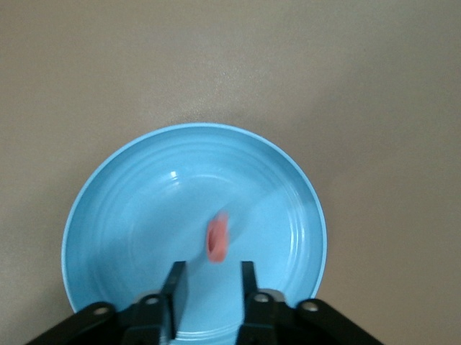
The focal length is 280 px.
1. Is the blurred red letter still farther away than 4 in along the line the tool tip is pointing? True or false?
False.
